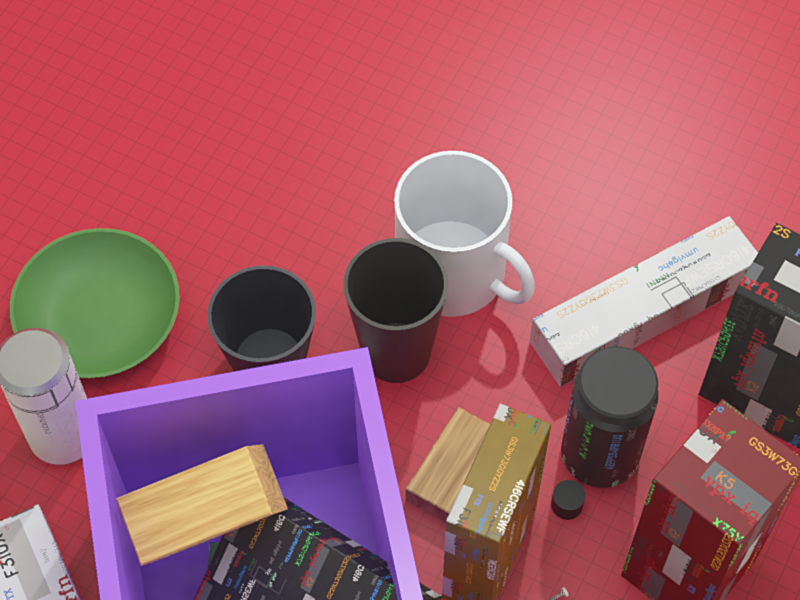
How far back from the lens is the box at [643, 299]? Reply in plain English. Answer: Relative to the camera, the box at [643, 299] sits at a depth of 133 cm.
How far back from the lens is the cup at [396, 298]? Reply in plain English. Answer: Relative to the camera, the cup at [396, 298] sits at a depth of 134 cm.
How far back from the lens is the bowl at [99, 298]? Reply in plain English. Answer: Relative to the camera, the bowl at [99, 298] sits at a depth of 138 cm.
How far back from the lens is the block at [447, 465]? Reply in plain English. Answer: Relative to the camera, the block at [447, 465] sits at a depth of 129 cm.
How far back from the lens is the spot at pixel [683, 251]? Reply in plain English. Answer: Relative to the camera, the spot at pixel [683, 251] sits at a depth of 135 cm.
